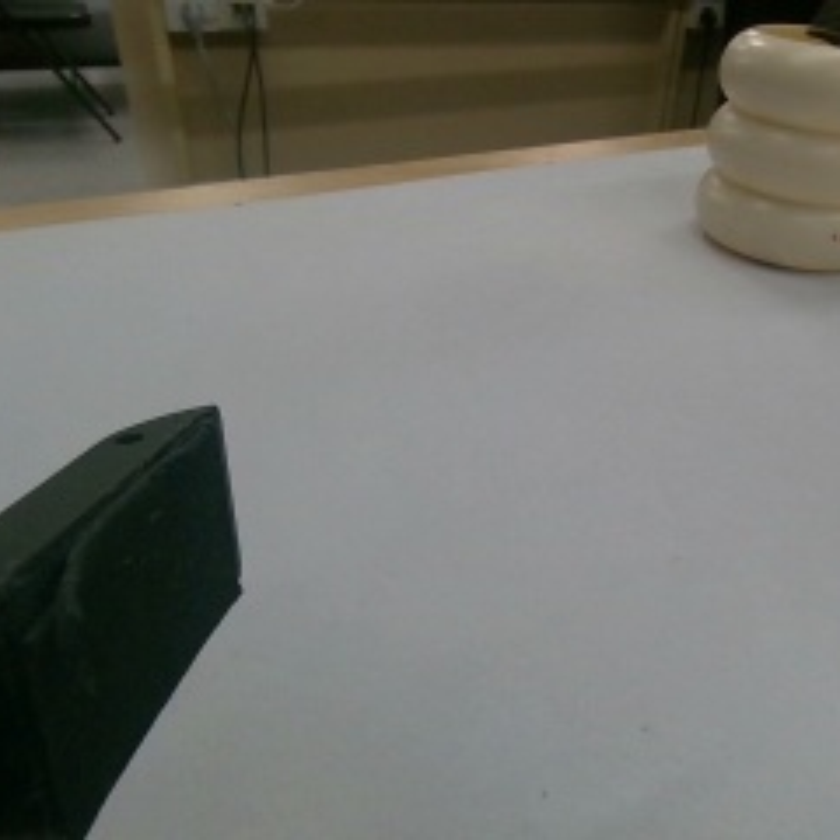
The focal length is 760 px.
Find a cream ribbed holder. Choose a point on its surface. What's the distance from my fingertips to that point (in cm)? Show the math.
Where the fingertips would meet: at (596, 434), depth ≈ 11.2 cm
Cream ribbed holder: at (813, 138), depth ≈ 34.0 cm
Ahead = object depth - fingertip depth = 34.0 - 11.2 = 22.8 cm
Right of the fingertips ≈ 11.8 cm
Down from the fingertips ≈ -12.9 cm
Distance = √(ahead² + right² + down²) = √(22.8² + 11.8² + (-12.9)²) = 28.7 cm
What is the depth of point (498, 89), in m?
1.67
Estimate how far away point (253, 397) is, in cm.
25.4
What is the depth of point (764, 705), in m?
0.17
